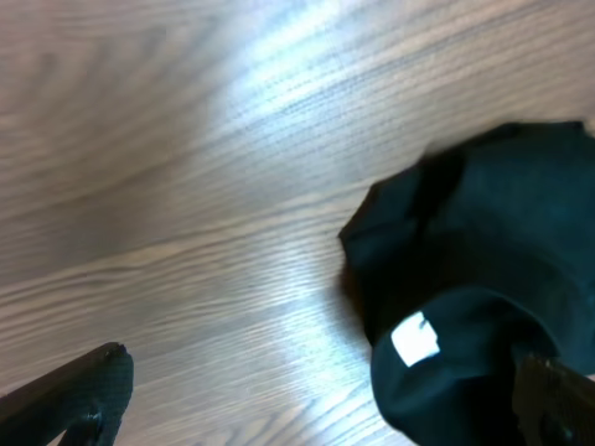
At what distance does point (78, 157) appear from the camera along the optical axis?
0.246 meters

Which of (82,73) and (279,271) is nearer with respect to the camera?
(82,73)

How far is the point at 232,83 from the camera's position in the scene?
0.249m

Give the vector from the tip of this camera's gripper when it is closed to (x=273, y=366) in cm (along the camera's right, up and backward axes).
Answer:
(-2.4, -7.5, -21.3)

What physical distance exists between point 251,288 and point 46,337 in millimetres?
135

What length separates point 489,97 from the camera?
0.915ft

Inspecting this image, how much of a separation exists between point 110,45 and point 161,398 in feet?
0.779

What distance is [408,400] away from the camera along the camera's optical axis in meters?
0.272

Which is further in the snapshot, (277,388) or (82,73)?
(277,388)

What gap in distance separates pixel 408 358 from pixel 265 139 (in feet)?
0.580

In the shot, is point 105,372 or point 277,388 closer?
point 105,372

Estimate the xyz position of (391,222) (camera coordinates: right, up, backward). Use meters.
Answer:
(0.067, 0.000, -0.282)

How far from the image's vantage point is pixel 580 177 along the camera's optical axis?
0.234 m

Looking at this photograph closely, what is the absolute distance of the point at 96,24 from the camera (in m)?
0.229

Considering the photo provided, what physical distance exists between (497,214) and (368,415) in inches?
8.15

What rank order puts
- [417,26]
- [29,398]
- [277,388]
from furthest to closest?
[277,388] → [417,26] → [29,398]

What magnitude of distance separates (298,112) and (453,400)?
0.741ft

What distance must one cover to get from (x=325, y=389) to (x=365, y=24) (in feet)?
0.889

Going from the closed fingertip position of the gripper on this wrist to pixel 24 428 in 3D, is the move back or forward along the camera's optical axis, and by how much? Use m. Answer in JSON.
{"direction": "back", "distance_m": 0.029}

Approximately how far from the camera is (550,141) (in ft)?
0.795

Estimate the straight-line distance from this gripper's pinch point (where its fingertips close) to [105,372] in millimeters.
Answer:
47

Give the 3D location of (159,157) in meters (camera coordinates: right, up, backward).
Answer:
(-0.084, 0.040, -0.254)

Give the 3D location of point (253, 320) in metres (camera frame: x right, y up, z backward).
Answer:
(-0.031, -0.071, -0.295)

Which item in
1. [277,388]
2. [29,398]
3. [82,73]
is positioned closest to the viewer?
[29,398]

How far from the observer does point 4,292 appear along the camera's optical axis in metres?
0.260

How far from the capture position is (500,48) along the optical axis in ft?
0.888

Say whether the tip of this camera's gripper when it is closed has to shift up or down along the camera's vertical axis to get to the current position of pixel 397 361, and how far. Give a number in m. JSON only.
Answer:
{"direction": "down", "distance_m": 0.060}
